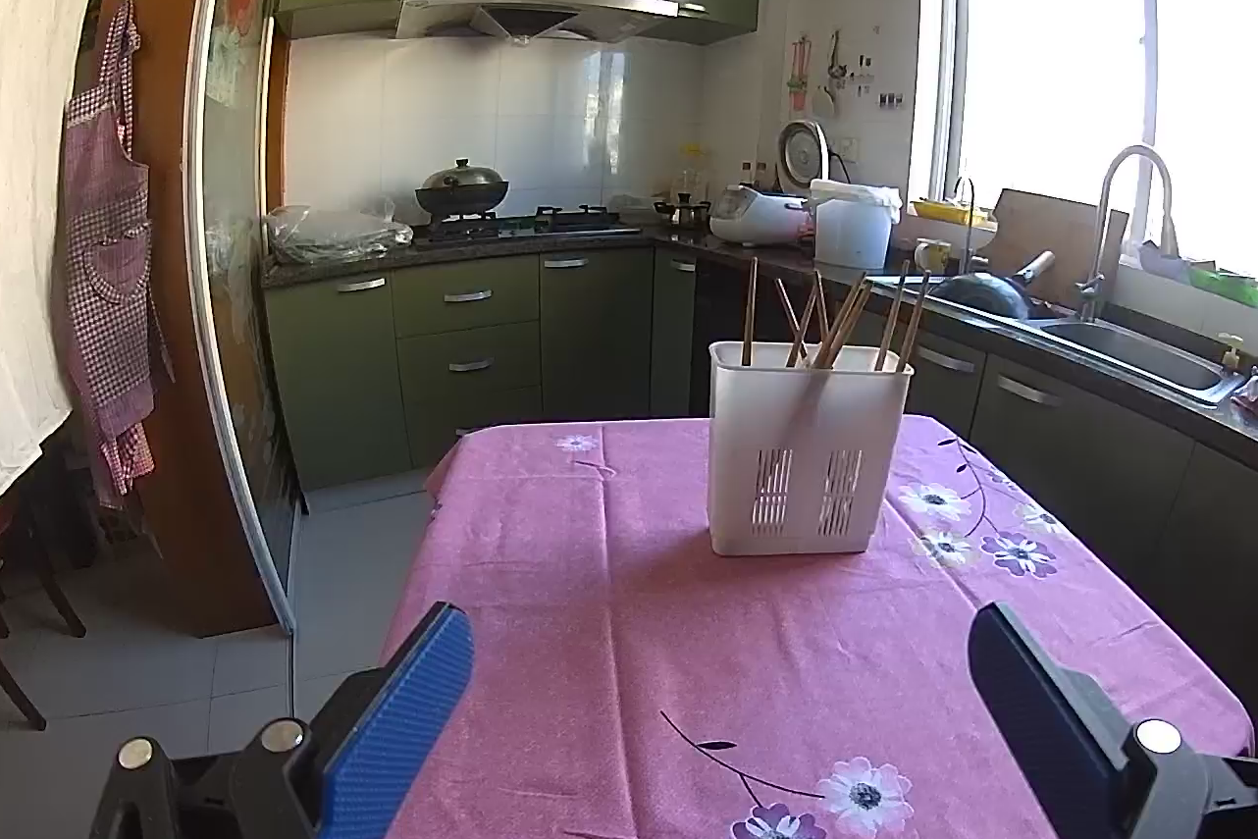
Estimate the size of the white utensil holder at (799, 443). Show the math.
Real size ≈ 13.8 cm
Edge pixels: (709, 448), (892, 451)
Apparent size = √((892 - 709)² + (451 - 448)²) = 183 px
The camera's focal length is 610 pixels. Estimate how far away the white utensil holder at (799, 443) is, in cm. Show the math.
Depth = focal length × real size / apparent size = 610 × 13.8 / 183 = 46.0 cm
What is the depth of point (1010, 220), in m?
1.395
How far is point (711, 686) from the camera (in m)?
0.349
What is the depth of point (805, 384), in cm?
41.1
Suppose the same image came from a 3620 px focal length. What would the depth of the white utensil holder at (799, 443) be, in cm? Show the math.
Depth = focal length × real size / apparent size = 3620 × 13.8 / 183 = 273.0 cm
